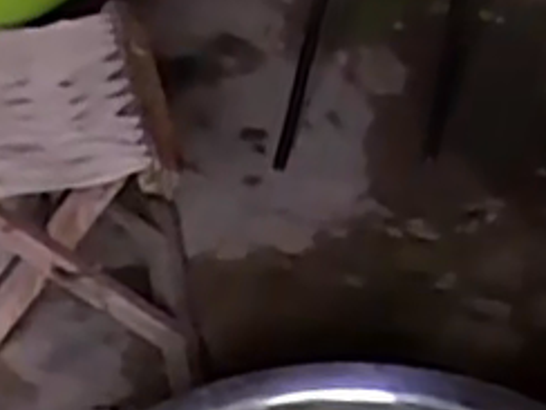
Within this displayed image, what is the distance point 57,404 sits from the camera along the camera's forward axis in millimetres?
1113

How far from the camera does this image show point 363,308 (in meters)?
1.205

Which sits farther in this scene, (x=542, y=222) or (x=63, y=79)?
(x=542, y=222)

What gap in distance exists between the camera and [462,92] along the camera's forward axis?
56.12 inches

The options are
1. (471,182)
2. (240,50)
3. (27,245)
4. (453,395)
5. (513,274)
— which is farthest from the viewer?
(240,50)

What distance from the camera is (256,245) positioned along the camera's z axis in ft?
4.192

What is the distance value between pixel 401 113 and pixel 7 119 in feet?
1.753

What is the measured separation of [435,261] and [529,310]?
11.3 centimetres

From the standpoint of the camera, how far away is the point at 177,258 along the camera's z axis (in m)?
1.267

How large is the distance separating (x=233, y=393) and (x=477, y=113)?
60.2cm

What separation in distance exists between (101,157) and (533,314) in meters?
0.441

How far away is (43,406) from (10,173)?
0.795 feet

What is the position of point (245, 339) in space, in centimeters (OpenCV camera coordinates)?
(-2.7, 12.7, 118.0)

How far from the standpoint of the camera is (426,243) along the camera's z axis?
125.9 centimetres

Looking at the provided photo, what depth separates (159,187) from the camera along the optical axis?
0.957 m

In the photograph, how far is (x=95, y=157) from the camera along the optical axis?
0.971 meters

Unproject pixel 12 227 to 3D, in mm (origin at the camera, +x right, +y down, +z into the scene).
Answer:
(-218, 19, 1034)

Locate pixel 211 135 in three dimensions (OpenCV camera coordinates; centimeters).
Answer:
(-7.0, -7.8, 141.1)

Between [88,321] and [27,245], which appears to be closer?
[27,245]

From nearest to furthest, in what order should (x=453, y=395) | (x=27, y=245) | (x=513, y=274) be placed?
(x=453, y=395) → (x=27, y=245) → (x=513, y=274)

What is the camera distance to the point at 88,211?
1054 millimetres

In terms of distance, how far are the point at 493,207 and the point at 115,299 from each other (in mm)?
402

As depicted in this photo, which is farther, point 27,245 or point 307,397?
point 27,245
